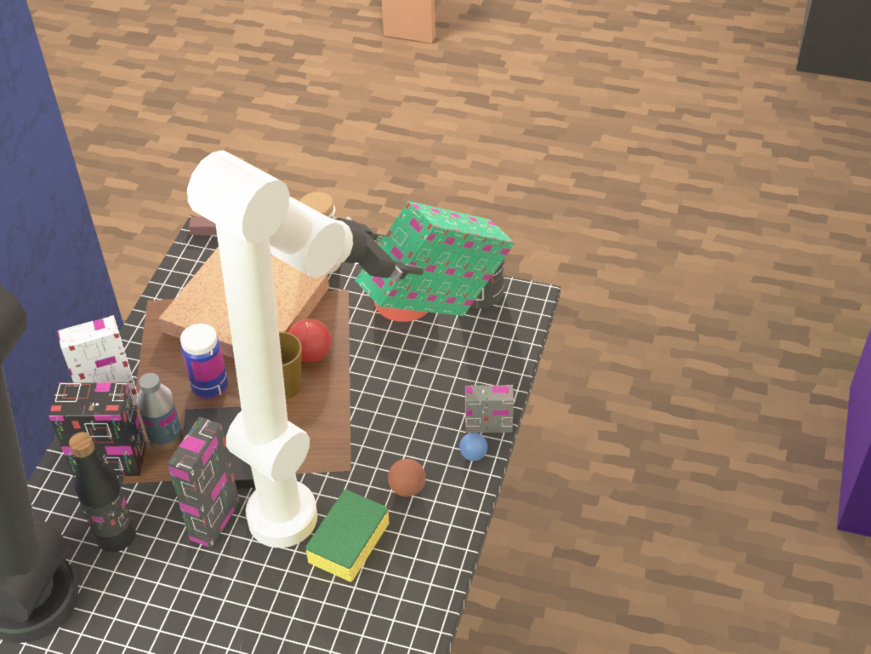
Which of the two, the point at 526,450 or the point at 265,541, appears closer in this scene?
the point at 265,541

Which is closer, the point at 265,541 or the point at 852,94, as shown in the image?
the point at 265,541

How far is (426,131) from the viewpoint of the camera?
348.4 centimetres

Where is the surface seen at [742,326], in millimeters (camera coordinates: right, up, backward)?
(722, 1, -2981)

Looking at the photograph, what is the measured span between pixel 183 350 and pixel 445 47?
2.006 m

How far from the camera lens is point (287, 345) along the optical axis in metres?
2.034

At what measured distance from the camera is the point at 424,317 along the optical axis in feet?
7.103

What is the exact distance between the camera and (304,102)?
3.580 m

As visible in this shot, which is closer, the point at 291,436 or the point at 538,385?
the point at 291,436

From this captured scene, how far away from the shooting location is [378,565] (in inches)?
72.44

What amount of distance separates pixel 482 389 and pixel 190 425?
0.463 metres

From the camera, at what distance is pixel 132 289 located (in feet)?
10.170

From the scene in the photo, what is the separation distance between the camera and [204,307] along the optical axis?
2.140 meters

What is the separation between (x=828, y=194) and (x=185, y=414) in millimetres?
1964

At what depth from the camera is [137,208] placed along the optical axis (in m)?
3.298

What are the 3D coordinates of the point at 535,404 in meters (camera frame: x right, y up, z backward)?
(0.224, -0.174, -2.836)

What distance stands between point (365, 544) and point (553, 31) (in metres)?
2.343

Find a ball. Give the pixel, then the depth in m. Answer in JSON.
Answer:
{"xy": [407, 478], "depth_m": 1.879}
